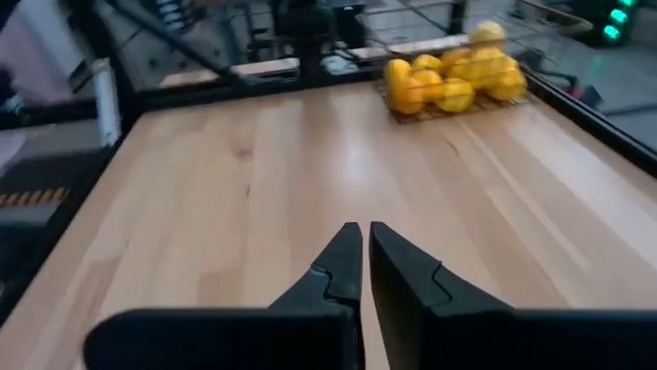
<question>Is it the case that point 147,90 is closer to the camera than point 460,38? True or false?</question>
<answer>True</answer>
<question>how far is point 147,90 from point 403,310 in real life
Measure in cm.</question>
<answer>~71.9cm</answer>
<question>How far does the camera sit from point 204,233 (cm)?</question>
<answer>~38.0cm</answer>
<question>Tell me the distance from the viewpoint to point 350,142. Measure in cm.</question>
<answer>~50.5cm</answer>
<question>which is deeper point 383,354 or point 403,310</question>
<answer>Point 383,354</answer>
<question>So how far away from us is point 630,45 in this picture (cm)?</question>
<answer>~275.9cm</answer>
